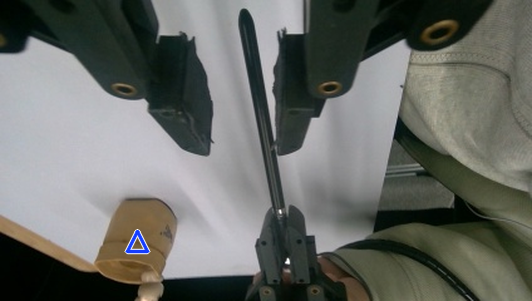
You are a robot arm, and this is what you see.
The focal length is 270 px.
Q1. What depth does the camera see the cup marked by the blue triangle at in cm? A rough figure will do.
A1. 29cm.

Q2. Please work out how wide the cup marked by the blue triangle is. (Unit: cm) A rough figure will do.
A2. 7cm.

